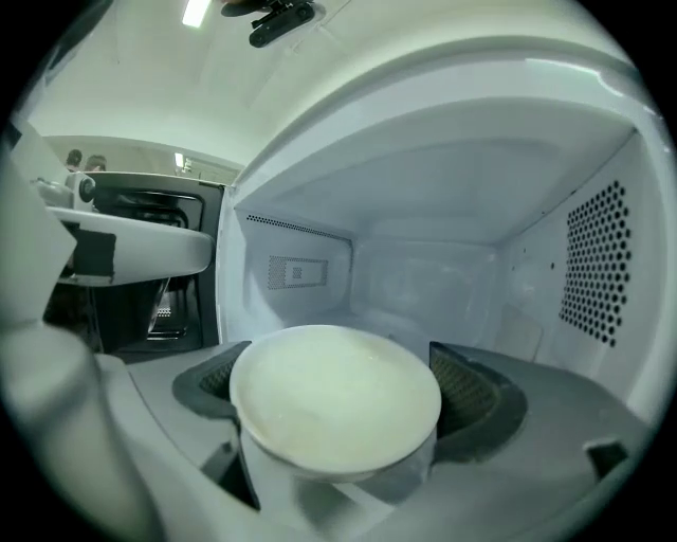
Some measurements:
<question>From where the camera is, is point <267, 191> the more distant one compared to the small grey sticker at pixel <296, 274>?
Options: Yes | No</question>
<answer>No</answer>
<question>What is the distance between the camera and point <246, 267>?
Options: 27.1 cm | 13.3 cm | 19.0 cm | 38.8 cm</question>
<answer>19.0 cm</answer>
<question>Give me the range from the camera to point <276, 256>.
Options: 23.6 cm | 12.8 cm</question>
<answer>23.6 cm</answer>
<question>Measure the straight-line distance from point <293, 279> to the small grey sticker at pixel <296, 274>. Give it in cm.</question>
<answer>1.1 cm.</answer>
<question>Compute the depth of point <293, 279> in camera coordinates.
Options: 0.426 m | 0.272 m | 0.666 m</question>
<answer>0.272 m</answer>
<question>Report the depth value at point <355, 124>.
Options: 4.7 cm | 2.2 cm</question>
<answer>4.7 cm</answer>
